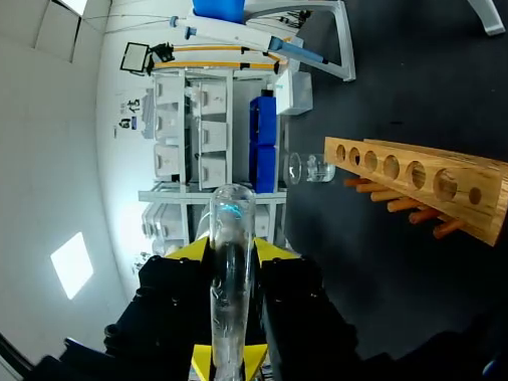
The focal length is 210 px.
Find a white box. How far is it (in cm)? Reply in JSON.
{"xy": [213, 133], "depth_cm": 174.5}
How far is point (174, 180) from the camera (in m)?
2.168
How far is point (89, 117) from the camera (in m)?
2.131
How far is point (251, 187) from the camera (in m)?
2.175
